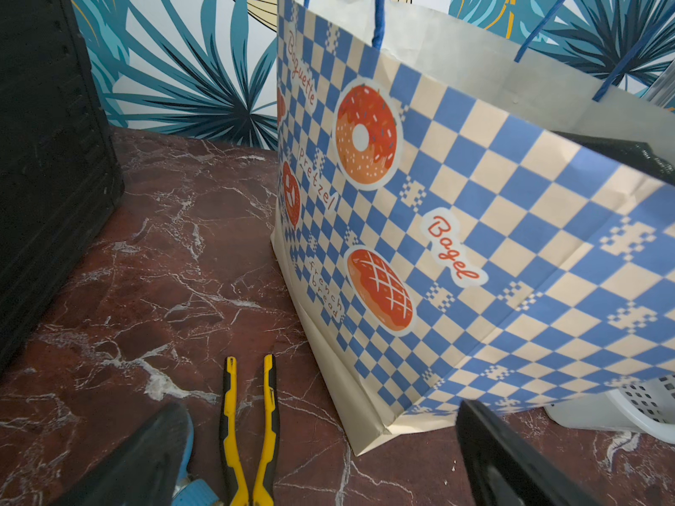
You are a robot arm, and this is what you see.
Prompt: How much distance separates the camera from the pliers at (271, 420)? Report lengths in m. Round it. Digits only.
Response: 0.25

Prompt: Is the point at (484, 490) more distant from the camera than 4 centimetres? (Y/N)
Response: Y

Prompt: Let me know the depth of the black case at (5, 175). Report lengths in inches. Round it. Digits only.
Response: 8

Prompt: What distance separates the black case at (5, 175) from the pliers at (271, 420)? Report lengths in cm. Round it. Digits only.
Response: 28

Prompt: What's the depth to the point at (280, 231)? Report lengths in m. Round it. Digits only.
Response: 0.32

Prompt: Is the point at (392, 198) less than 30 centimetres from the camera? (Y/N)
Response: Y

